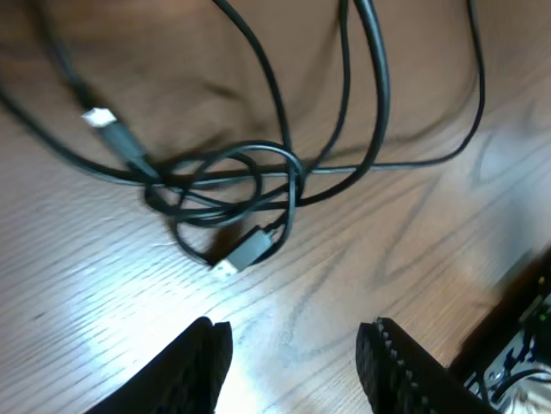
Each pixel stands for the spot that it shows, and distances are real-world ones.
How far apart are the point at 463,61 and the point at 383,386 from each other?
12.17 inches

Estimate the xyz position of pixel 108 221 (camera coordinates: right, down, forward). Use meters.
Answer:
(-0.085, 0.007, 0.195)

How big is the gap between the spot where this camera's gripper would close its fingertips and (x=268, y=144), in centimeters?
13.9

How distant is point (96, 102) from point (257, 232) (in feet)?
0.35

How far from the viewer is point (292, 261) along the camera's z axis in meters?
0.26

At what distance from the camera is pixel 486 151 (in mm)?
346

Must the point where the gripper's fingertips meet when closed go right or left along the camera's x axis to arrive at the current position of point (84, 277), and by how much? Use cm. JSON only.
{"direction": "left", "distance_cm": 10.1}

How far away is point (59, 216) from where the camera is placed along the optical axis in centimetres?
18.4

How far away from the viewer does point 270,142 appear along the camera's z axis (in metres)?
0.21

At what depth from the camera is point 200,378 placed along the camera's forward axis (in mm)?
84

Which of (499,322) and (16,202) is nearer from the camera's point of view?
(16,202)

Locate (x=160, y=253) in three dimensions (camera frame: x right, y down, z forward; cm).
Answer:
(-6.4, 2.6, 21.0)

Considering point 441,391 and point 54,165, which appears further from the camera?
point 54,165

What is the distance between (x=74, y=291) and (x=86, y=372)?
0.151 feet

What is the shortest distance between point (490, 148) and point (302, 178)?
0.23 m

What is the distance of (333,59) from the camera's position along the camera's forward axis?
0.801ft

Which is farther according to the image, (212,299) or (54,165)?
(212,299)

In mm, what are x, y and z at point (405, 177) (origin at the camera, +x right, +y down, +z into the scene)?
(106, -24, 297)

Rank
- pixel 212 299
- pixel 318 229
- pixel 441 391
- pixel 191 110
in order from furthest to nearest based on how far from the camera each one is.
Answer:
1. pixel 318 229
2. pixel 212 299
3. pixel 191 110
4. pixel 441 391

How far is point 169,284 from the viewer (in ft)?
0.71

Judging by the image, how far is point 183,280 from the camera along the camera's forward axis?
0.720ft

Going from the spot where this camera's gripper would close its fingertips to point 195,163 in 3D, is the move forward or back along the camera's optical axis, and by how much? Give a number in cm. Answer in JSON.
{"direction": "forward", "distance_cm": 11.7}

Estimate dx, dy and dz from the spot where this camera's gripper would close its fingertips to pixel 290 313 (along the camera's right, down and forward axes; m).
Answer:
(0.007, 0.041, 0.167)

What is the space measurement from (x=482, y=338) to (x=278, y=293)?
0.28 metres

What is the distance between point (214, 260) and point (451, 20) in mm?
265

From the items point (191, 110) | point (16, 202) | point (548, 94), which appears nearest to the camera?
point (16, 202)

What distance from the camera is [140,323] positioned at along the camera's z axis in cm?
21.2
